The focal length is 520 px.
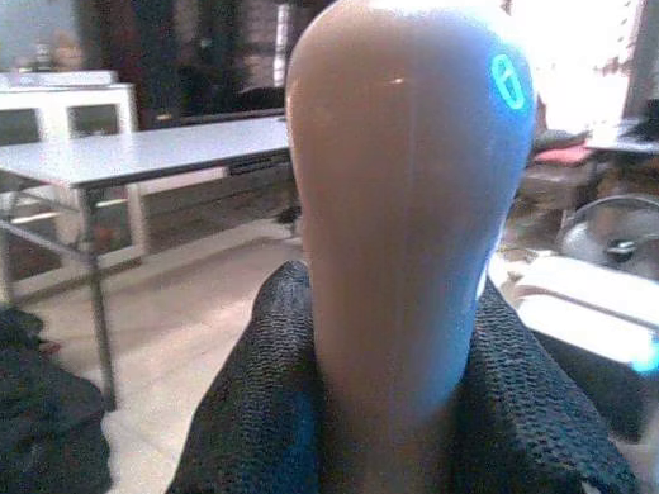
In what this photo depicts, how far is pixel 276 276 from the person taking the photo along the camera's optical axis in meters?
0.084

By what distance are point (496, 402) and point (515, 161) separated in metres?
0.029

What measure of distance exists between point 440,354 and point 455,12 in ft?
0.135

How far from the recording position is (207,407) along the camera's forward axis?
0.063 meters

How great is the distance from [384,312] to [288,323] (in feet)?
0.058

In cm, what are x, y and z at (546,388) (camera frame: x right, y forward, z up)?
(2.6, 6.2, -1.7)

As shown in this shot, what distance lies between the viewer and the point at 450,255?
0.058m

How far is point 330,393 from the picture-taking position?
6.7 cm

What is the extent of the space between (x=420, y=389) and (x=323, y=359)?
0.013 m

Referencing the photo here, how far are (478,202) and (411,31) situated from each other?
2.1cm

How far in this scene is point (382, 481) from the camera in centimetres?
7.0

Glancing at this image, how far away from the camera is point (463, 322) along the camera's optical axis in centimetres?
6.2

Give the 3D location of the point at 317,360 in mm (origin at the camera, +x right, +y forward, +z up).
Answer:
(-2, 69, -15)

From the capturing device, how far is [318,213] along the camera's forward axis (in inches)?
2.39

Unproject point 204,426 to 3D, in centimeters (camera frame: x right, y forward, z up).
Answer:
(-1.5, 6.0, -2.1)

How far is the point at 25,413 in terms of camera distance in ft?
3.199

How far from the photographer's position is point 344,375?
64mm
